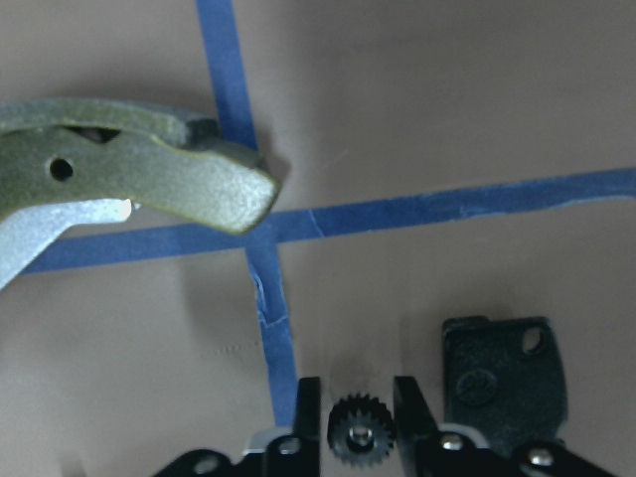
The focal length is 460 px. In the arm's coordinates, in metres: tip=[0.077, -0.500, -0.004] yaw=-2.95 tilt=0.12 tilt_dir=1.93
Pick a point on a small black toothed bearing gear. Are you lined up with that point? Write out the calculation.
Small black toothed bearing gear: pixel (360, 435)
Where the gripper would land: (356, 405)
Error right in the picture ≈ 0.000 m
Error up in the picture ≈ -0.003 m
Picture right, in the arm's axes = (cos(yaw), sin(yaw)) = (cos(-2.95), sin(-2.95)) = (-0.982, -0.190)
Picture up, in the arm's axes = (-sin(yaw), cos(yaw)) = (0.190, -0.982)
Move = error right × picture right + error up × picture up = 0.000 × (-0.982, -0.190) + (-0.003) × (0.190, -0.982) = (-0.001, 0.003) m
New position = tip + move = (0.077, -0.500) + (-0.001, 0.003) = (0.076, -0.497) m
Length of the move = √((-0.001)² + 0.003²) = 0.003 m
Lined up (within 0.02 m)? 0.003 < 0.02, so yes
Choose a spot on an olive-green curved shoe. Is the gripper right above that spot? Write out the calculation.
Olive-green curved shoe: pixel (150, 184)
Where the gripper would land: (356, 405)
Error right in the picture ≈ -0.057 m
Error up in the picture ≈ 0.081 m
Picture right, in the arm's axes = (cos(yaw), sin(yaw)) = (cos(-2.95), sin(-2.95)) = (-0.982, -0.190)
Picture up, in the arm's axes = (-sin(yaw), cos(yaw)) = (0.190, -0.982)
Move = error right × picture right + error up × picture up = -0.057 × (-0.982, -0.190) + 0.081 × (0.190, -0.982) = (0.071, -0.069) m
New position = tip + move = (0.077, -0.500) + (0.071, -0.069) = (0.148, -0.569) m
Length of the move = √(0.071² + (-0.069)²) = 0.099 m
Lined up (within 0.02 m)? 0.099 ≥ 0.02, so no
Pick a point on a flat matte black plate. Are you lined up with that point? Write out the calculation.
Flat matte black plate: pixel (505, 371)
Where the gripper would land: (356, 405)
Error right in the picture ≈ 0.049 m
Error up in the picture ≈ 0.015 m
Picture right, in the arm's axes = (cos(yaw), sin(yaw)) = (cos(-2.95), sin(-2.95)) = (-0.982, -0.190)
Picture up, in the arm's axes = (-sin(yaw), cos(yaw)) = (0.190, -0.982)
Move = error right × picture right + error up × picture up = 0.049 × (-0.982, -0.190) + 0.015 × (0.190, -0.982) = (-0.045, -0.024) m
New position = tip + move = (0.077, -0.500) + (-0.045, -0.024) = (0.032, -0.524) m
Length of the move = √((-0.045)² + (-0.024)²) = 0.051 m
Lined up (within 0.02 m)? 0.051 ≥ 0.02, so no
